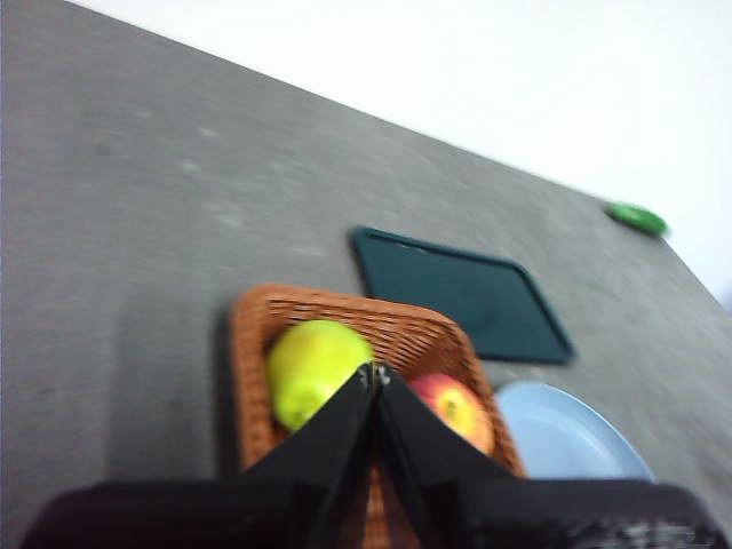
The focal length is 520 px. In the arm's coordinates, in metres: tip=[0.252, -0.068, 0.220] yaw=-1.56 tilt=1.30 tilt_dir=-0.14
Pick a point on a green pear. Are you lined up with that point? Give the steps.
Green pear: at (311, 364)
Going straight down, the gripper lands: below the image
Error right in the image ≈ 0.026 m
Error up in the image ≈ 0.126 m
Image right, in the arm's axes = (cos(yaw), sin(yaw)) = (cos(-1.56), sin(-1.56)) = (0.011, -1.000)
Image up, in the arm's axes = (-sin(yaw), cos(yaw)) = (1.000, 0.011)
Move = error right × image right + error up × image up = 0.026 × (0.011, -1.000) + 0.126 × (1.000, 0.011) = (0.126, -0.025) m
Goal = tip + move = (0.252, -0.068) + (0.126, -0.025) = (0.378, -0.093) m
Length of the move = √(0.126² + (-0.025)²) = 0.128 m
Lined up (within 0.02 m)? 0.128 ≥ 0.02, so no
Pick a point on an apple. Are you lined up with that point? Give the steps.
Apple: at (456, 410)
Going straight down, the gripper lands: below the image
Error right in the image ≈ 0.126 m
Error up in the image ≈ 0.124 m
Image right, in the arm's axes = (cos(yaw), sin(yaw)) = (cos(-1.56), sin(-1.56)) = (0.011, -1.000)
Image up, in the arm's axes = (-sin(yaw), cos(yaw)) = (1.000, 0.011)
Move = error right × image right + error up × image up = 0.126 × (0.011, -1.000) + 0.124 × (1.000, 0.011) = (0.125, -0.125) m
Goal = tip + move = (0.252, -0.068) + (0.125, -0.125) = (0.377, -0.193) m
Length of the move = √(0.125² + (-0.125)²) = 0.177 m
Lined up (within 0.02 m)? 0.177 ≥ 0.02, so no
